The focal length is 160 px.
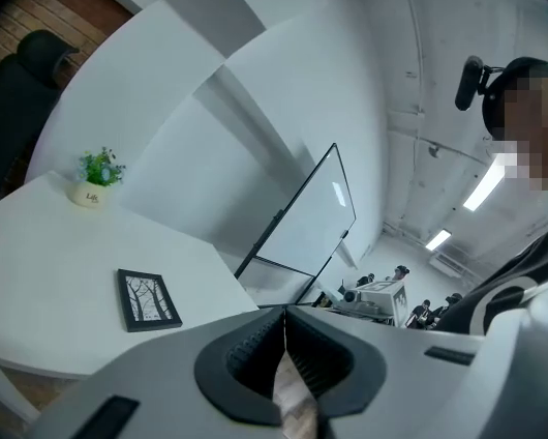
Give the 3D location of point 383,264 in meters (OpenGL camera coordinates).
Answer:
(3.234, -1.300, -3.910)

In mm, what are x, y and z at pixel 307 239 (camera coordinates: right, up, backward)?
(274, -163, -1242)

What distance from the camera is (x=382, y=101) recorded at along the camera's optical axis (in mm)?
1381

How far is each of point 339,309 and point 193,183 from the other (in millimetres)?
878

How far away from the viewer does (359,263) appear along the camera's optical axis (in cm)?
406.9

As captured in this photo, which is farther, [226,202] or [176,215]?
[226,202]

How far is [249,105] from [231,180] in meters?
0.442

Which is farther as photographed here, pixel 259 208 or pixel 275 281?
pixel 275 281

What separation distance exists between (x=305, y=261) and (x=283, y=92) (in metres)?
1.296

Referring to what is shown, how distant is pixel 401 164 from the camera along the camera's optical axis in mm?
2097

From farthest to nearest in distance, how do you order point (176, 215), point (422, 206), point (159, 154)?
point (422, 206)
point (176, 215)
point (159, 154)

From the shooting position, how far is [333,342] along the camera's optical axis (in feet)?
0.188

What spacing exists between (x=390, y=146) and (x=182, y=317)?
2.983m

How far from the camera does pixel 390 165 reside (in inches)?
90.94

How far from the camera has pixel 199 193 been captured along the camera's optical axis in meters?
0.848

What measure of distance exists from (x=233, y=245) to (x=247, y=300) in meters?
0.667

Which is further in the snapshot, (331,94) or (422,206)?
(422,206)

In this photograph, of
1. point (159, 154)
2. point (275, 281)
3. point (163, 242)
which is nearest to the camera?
point (163, 242)

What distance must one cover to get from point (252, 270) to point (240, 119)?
123.4 centimetres

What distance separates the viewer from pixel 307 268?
150.7cm

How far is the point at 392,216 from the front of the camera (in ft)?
11.505

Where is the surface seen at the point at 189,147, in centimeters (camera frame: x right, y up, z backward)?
(-42.9, 37.0, -71.7)

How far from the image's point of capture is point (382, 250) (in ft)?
13.422
